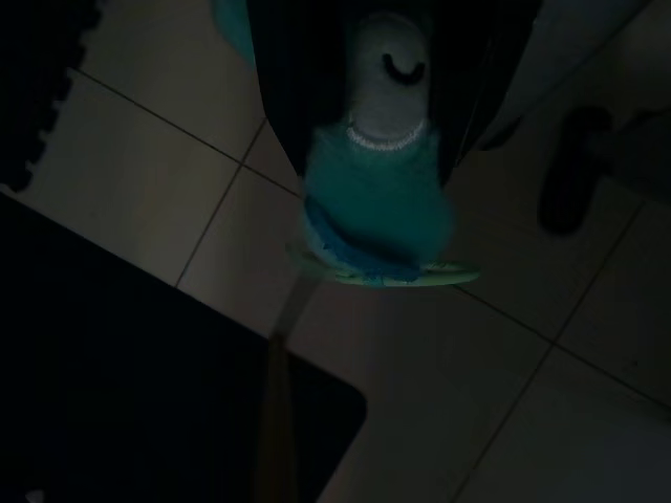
1. what is distance of point (529, 410) to the camera
Give it in centimeters.
68.7 cm.
2. Point (529, 410) is how far from point (582, 385)? Give it in centimeters.
9.4 cm.
3. Checking: how far is point (461, 481) from my camera right now? Give it in centimeters.
70.5 cm.
